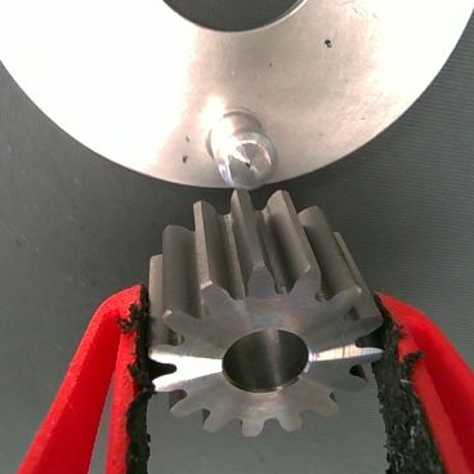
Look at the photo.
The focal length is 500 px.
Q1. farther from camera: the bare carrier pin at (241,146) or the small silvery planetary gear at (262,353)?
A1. I think the bare carrier pin.

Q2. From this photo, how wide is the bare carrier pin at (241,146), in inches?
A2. Around 0.6 inches across.

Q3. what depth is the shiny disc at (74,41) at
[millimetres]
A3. About 128 millimetres.

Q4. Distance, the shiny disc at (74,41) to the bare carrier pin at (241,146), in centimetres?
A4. 5.1 centimetres

